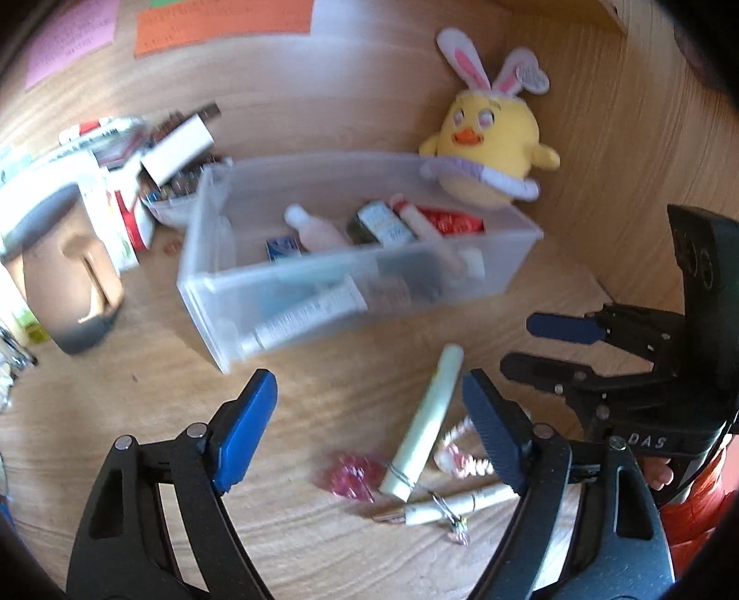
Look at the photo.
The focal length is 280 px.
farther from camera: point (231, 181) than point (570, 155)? no
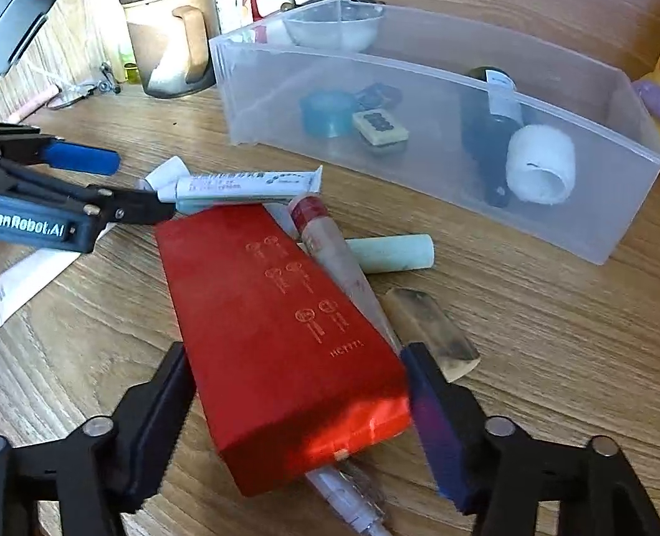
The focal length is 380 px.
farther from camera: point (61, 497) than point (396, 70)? no
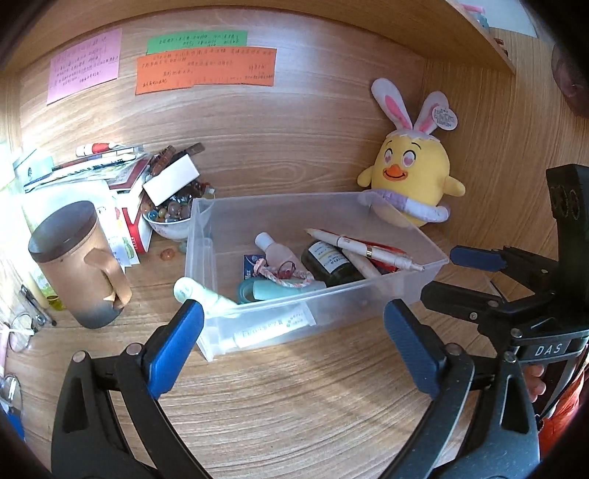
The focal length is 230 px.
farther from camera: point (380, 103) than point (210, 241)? yes
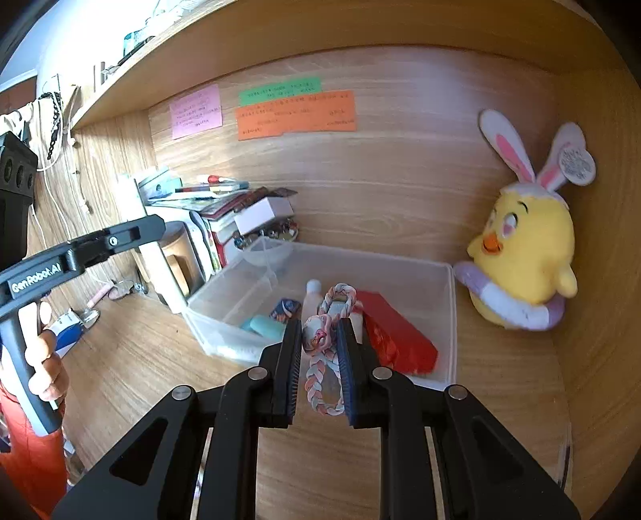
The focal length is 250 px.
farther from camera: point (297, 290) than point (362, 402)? yes
